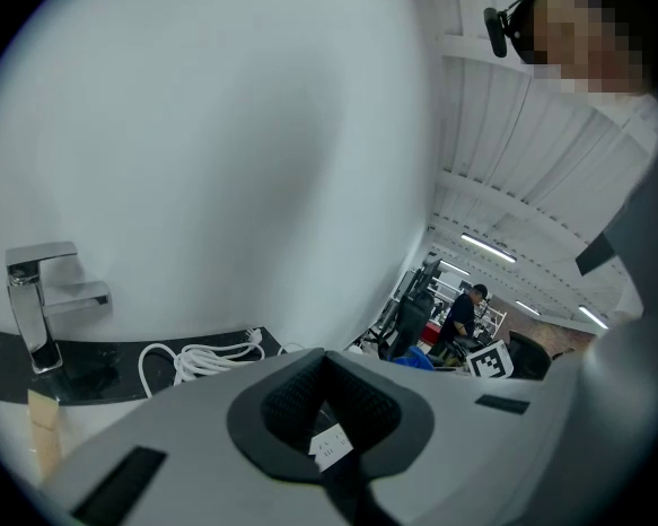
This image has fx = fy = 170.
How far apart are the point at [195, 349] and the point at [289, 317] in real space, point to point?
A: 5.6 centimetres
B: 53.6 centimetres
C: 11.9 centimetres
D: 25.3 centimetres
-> B
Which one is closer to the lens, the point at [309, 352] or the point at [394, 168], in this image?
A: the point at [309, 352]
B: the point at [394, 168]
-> A
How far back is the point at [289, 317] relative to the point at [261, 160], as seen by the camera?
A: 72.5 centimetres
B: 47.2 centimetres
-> B
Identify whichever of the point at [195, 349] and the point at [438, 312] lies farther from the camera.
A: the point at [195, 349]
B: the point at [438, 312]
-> B
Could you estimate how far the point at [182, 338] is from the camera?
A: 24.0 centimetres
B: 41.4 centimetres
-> B
